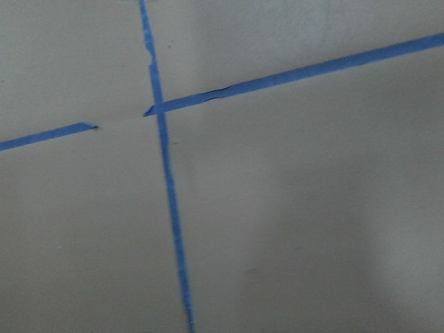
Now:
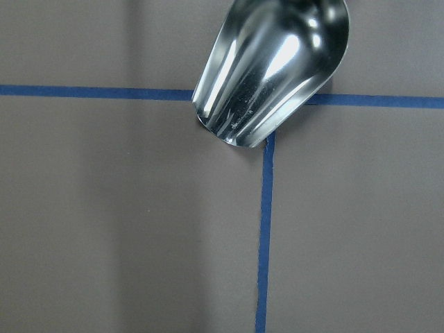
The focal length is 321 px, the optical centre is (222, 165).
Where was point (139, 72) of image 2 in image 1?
out of view
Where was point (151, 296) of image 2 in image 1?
out of view
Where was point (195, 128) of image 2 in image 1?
out of view
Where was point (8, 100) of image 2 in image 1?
[311, 81]
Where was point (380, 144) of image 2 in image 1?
out of view
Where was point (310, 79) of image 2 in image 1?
out of view
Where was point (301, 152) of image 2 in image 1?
out of view
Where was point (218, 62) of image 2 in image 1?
out of view
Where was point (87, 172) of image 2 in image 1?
[423, 139]
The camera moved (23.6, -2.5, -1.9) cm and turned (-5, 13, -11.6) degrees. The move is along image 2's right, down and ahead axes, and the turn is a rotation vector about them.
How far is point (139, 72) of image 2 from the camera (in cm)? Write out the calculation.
In image 1: out of view, so can't triangulate
Estimated depth ~ 30.0 cm
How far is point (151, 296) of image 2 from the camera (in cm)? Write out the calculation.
In image 1: out of view, so can't triangulate
Estimated depth ~ 31.9 cm
